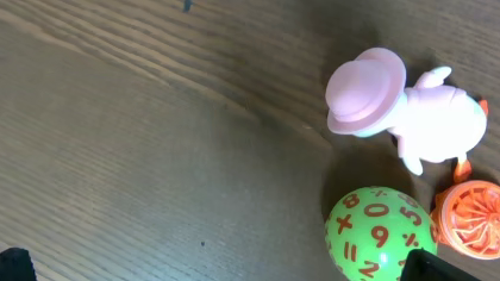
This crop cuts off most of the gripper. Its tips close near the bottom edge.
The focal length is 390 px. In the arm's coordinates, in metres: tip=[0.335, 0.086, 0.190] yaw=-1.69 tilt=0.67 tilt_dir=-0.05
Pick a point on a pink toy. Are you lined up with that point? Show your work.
Pink toy: at (433, 117)
Going straight down, the gripper lands at: (220, 235)
Gap right in the image ≈ 0.144 m
Gap up in the image ≈ 0.080 m
Image right, in the arm's axes = (cos(yaw), sin(yaw)) = (cos(-1.69), sin(-1.69)) = (-0.119, -0.993)
Image up, in the arm's axes = (-sin(yaw), cos(yaw)) = (0.993, -0.119)
Move = gap right × image right + gap up × image up = 0.144 × (-0.119, -0.993) + 0.080 × (0.993, -0.119) = (0.062, -0.153) m
New position = tip + move = (0.335, 0.086) + (0.062, -0.153) = (0.397, -0.067) m
Distance to move = √(0.062² + (-0.153)²) = 0.165 m
Lined up (within 0.02 m)? 0.165 ≥ 0.02, so no
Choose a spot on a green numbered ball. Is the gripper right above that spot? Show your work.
Green numbered ball: at (377, 223)
Going straight down, the gripper lands at: (220, 235)
Gap right in the image ≈ 0.093 m
Gap up in the image ≈ 0.011 m
Image right, in the arm's axes = (cos(yaw), sin(yaw)) = (cos(-1.69), sin(-1.69)) = (-0.119, -0.993)
Image up, in the arm's axes = (-sin(yaw), cos(yaw)) = (0.993, -0.119)
Move = gap right × image right + gap up × image up = 0.093 × (-0.119, -0.993) + 0.011 × (0.993, -0.119) = (0.000, -0.094) m
New position = tip + move = (0.335, 0.086) + (0.000, -0.094) = (0.335, -0.008) m
Distance to move = √(0.000² + (-0.094)²) = 0.094 m
Lined up (within 0.02 m)? 0.094 ≥ 0.02, so no
